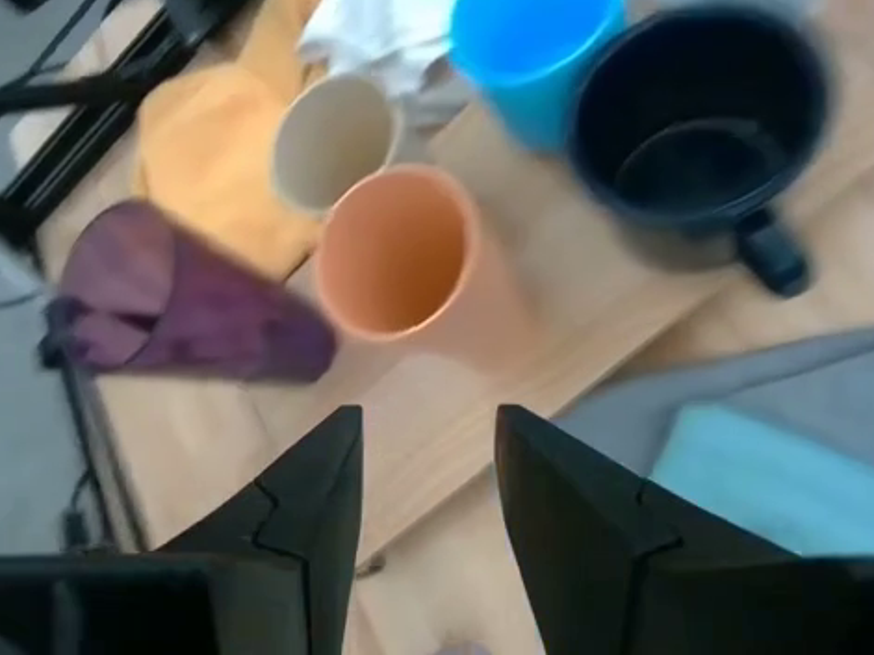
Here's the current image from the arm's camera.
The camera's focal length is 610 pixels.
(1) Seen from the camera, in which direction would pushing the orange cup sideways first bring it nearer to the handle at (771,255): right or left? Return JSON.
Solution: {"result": "right"}
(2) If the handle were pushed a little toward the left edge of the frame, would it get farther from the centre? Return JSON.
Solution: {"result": "no"}
